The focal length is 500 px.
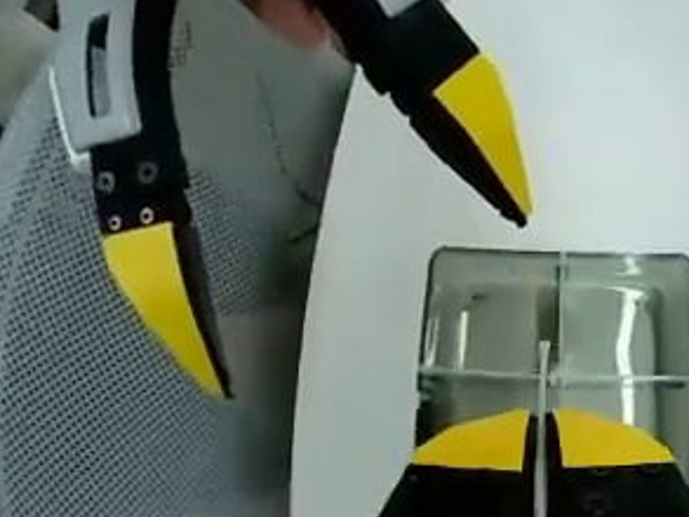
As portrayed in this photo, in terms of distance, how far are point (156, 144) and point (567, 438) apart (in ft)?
0.38

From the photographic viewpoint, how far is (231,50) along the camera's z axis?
27.3 centimetres

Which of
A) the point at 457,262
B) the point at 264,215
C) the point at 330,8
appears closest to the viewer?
the point at 330,8

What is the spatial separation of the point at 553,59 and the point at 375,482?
27.1cm

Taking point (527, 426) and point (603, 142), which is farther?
point (603, 142)

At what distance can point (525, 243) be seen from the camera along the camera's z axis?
0.25m

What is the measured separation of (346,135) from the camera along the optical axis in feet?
1.01

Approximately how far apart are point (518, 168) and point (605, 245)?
13.2cm

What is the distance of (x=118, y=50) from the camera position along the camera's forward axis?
112mm

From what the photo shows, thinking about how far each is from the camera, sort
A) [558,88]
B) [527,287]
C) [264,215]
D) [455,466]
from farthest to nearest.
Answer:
[264,215]
[558,88]
[527,287]
[455,466]

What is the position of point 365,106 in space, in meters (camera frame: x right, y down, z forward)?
(0.011, -0.097, 0.311)

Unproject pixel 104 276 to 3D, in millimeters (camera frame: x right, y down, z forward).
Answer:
(-131, 13, 244)

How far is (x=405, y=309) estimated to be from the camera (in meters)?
0.26

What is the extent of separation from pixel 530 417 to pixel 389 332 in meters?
0.16

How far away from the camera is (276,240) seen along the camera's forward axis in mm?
313

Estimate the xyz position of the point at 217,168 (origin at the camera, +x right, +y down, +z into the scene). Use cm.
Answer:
(-7.7, -4.9, 28.3)

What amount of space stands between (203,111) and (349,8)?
0.17m

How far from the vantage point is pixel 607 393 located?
0.682ft

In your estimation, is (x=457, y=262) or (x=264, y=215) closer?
(x=457, y=262)

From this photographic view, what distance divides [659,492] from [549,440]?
31 mm

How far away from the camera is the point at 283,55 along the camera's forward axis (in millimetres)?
297

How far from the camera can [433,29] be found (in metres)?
0.12
